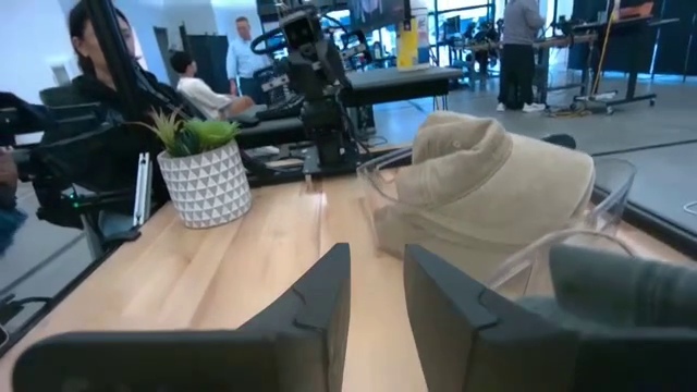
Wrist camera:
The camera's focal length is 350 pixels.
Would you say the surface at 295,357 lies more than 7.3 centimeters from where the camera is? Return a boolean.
False
